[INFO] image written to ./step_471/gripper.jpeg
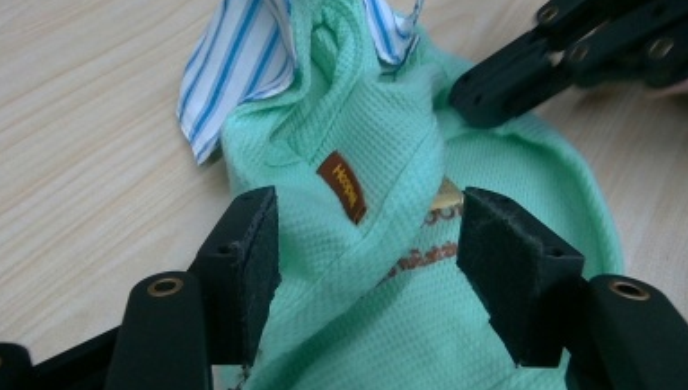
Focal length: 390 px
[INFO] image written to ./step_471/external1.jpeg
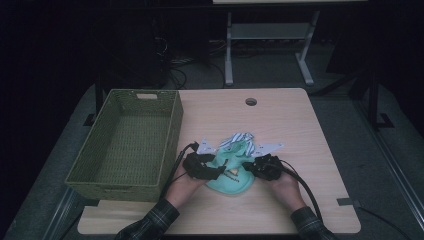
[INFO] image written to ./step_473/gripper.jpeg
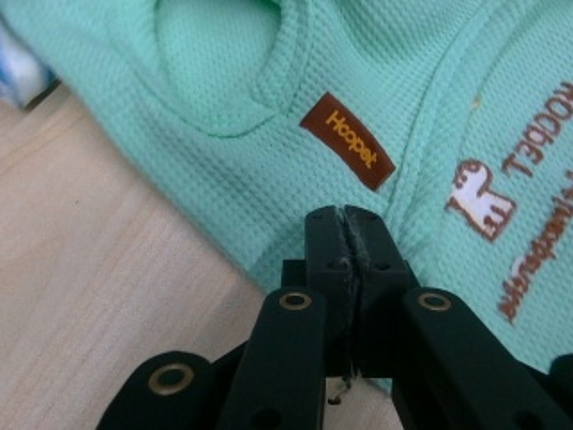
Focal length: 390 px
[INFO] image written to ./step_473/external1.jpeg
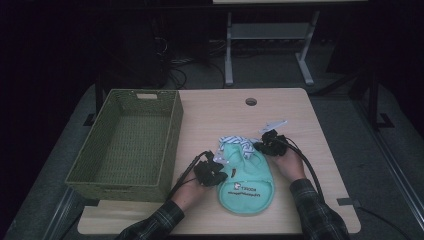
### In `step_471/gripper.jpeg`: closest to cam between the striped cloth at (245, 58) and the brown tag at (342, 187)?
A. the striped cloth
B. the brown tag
B

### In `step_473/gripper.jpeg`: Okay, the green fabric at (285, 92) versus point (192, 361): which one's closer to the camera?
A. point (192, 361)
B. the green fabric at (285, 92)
A

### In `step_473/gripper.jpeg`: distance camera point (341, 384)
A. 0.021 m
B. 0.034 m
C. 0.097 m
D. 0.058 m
C

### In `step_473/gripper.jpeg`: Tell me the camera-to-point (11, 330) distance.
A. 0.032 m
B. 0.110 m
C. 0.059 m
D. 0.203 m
B

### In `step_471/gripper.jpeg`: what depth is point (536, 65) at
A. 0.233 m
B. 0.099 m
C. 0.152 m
C

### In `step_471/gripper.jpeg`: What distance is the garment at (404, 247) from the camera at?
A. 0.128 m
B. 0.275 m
A

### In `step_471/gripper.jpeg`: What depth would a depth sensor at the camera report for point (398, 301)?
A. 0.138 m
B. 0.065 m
A

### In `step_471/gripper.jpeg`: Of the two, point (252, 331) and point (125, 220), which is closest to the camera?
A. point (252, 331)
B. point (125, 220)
A

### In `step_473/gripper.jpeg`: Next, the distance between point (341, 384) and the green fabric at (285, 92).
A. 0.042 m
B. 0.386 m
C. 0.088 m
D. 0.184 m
C

